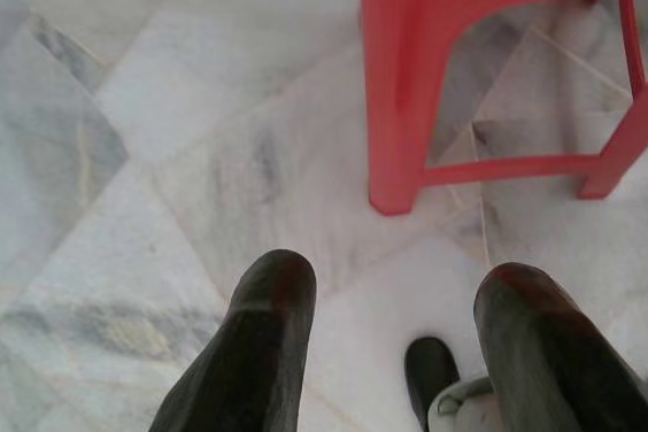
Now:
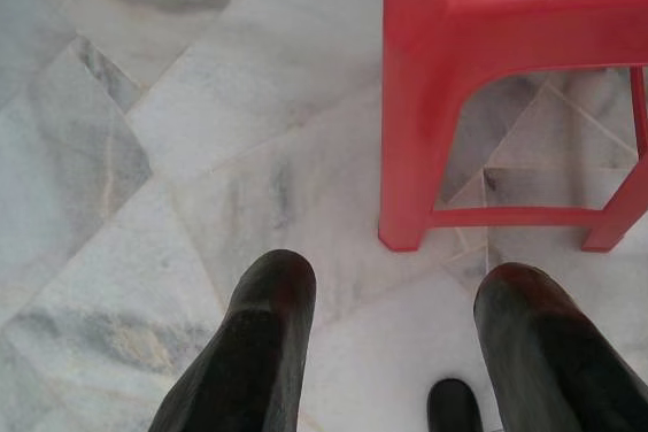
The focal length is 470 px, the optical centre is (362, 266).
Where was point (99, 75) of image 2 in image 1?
[60, 55]
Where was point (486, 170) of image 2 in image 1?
[475, 124]
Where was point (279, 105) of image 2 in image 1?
[254, 72]
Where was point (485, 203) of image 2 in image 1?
[476, 158]
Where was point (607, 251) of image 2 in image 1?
[604, 197]
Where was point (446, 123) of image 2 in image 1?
[434, 71]
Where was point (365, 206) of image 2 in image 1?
[353, 171]
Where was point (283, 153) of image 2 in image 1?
[263, 123]
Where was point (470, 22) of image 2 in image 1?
out of view
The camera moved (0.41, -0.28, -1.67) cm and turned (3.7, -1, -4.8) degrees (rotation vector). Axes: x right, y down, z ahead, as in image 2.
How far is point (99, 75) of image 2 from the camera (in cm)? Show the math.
In image 1: (60, 55)
Lens distortion: small
With the camera's turn undone = (60, 55) rotated by (-3.7, 1, 4.8) degrees = (96, 69)
Disparity in y = 69 - 75 = -6 px, too small to triangulate
Estimated depth ~ 83.1 cm
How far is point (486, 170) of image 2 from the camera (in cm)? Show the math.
In image 1: (475, 124)
Lens distortion: small
With the camera's turn undone = (475, 124) rotated by (-3.7, 1, 4.8) degrees = (492, 166)
Disparity in x = 492 - 486 = 6 px, too small to triangulate
Estimated depth ~ 69.7 cm
